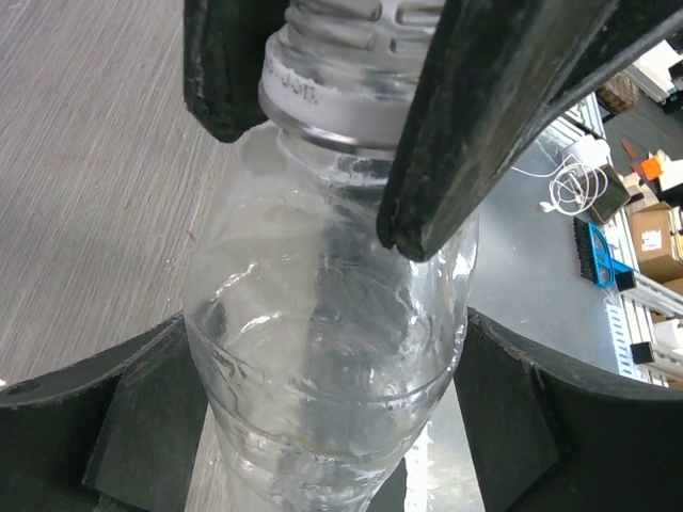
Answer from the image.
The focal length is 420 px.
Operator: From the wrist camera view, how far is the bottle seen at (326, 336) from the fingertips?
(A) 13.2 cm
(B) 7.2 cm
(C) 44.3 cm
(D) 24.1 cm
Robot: (B)
